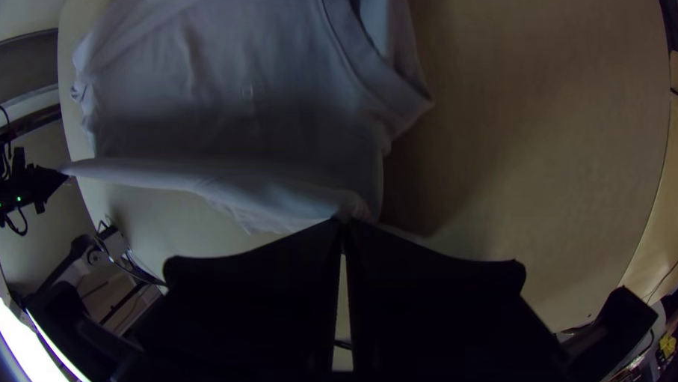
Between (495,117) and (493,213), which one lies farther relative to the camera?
(493,213)

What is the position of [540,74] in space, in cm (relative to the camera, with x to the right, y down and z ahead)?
(14.3, -7.6, 12.5)

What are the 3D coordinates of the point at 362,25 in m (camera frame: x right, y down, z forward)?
(0.015, -0.108, 0.144)

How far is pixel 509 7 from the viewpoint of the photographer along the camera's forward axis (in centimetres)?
11.1

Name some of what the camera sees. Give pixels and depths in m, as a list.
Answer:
- shirt (241, 120): 0.204 m

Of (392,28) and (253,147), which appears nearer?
(392,28)

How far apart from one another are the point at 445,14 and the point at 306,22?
9.8 centimetres

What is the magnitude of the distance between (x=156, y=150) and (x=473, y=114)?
334 millimetres

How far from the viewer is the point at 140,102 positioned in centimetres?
23.3

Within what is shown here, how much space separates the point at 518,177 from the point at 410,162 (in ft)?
0.290

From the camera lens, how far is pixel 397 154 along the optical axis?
7.10 inches

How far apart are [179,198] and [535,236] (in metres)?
0.390

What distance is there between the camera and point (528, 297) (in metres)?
0.211

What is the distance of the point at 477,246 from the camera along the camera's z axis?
0.654ft

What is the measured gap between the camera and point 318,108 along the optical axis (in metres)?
0.176

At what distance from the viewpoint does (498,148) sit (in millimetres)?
159

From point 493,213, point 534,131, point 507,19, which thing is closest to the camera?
point 507,19

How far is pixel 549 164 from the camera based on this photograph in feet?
0.493
